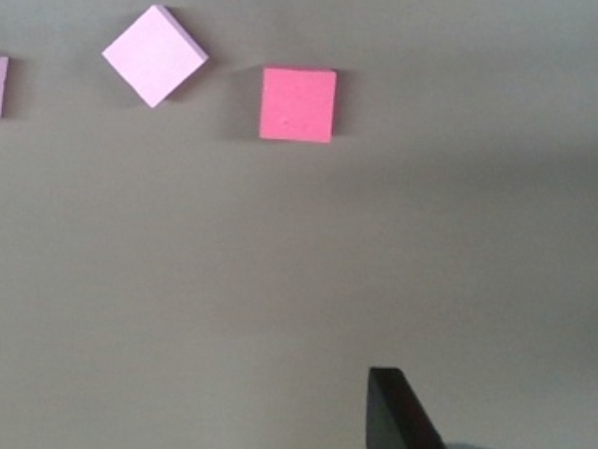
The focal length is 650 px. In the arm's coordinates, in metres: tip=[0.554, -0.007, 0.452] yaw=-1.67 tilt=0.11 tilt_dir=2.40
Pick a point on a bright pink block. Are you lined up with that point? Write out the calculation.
Bright pink block: pixel (299, 94)
Spot straight below the gripper: (237, 141)
Gap right in the picture: about 0.054 m
Gap up in the picture: about 0.049 m
Picture right, in the arm's axes = (cos(yaw), sin(yaw)) = (cos(-1.67), sin(-1.67)) = (-0.099, -0.995)
Picture up, in the arm's axes = (-sin(yaw), cos(yaw)) = (0.995, -0.099)
Move = gap right * picture right + gap up * picture up = 0.054 * (-0.099, -0.995) + 0.049 * (0.995, -0.099) = (0.043, -0.059) m
New position = tip + move = (0.554, -0.007) + (0.043, -0.059) = (0.597, -0.066) m
Length of the move = sqrt(0.043^2 + (-0.059)^2) = 0.073 m
Lined up (within 0.02 m)? 0.073 >= 0.02, so no
